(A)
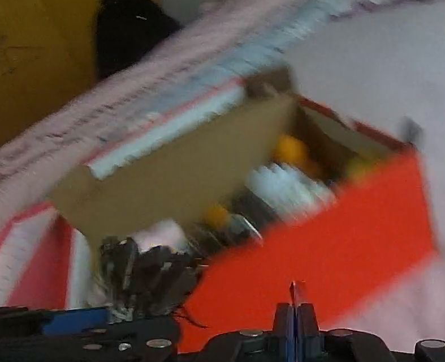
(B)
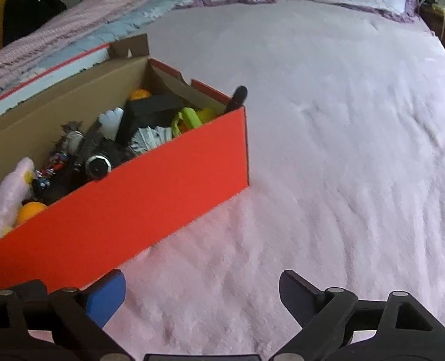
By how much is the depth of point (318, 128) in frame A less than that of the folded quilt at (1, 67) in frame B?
17 centimetres
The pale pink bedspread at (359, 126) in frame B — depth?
46 centimetres
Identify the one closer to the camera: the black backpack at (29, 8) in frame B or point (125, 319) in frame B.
point (125, 319) in frame B
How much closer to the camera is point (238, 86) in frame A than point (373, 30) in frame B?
14 centimetres
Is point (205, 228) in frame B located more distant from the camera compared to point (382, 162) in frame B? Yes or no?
no
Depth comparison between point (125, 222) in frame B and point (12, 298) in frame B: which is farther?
point (125, 222) in frame B
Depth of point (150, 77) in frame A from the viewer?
109 centimetres
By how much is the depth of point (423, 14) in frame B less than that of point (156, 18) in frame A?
155 centimetres
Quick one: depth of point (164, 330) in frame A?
19 centimetres
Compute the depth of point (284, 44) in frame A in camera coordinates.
139 centimetres
